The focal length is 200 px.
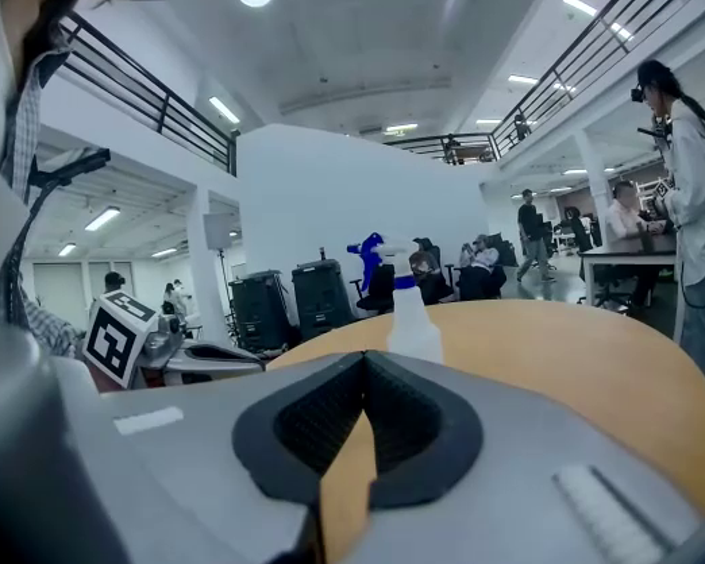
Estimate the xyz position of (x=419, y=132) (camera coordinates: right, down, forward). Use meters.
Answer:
(1.975, -4.480, 4.957)

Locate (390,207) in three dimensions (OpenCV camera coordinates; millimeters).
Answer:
(489, -959, 2458)

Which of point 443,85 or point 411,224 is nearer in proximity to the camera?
point 411,224

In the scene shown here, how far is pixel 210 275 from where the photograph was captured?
6.762 feet

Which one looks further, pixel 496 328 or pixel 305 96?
pixel 305 96

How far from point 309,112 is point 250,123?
152.8 centimetres

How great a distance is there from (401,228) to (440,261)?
2.184ft

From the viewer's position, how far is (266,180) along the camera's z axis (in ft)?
8.303

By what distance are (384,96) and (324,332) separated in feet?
17.812

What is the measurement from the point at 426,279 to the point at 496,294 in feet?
2.956

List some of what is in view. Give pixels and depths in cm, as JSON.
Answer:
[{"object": "bottle", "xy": [415, 324], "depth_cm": 25.3}]

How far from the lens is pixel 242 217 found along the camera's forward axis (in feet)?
8.569

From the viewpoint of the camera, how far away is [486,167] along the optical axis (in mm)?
3266

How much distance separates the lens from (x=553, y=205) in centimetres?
389.2

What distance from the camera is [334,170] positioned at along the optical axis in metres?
2.454

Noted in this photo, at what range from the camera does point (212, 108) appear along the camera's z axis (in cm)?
313.7

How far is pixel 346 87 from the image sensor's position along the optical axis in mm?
3472

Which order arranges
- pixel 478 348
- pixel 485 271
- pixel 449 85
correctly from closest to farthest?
pixel 478 348
pixel 485 271
pixel 449 85
